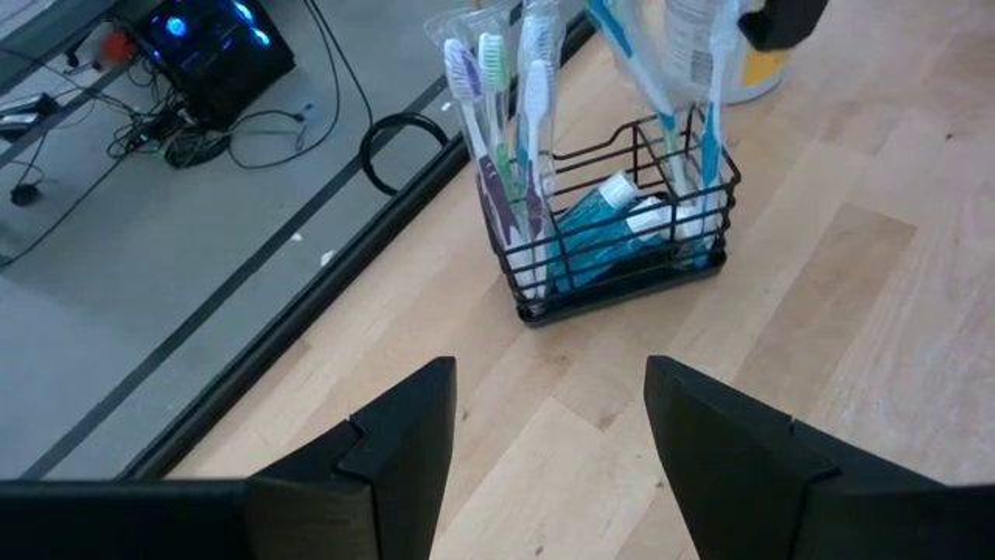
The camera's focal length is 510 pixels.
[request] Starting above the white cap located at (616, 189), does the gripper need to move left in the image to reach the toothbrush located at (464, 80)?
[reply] Yes
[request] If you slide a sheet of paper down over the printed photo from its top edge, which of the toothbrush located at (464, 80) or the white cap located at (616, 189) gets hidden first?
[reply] The toothbrush
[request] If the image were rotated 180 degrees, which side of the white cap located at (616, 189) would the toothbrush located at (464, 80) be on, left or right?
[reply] Right
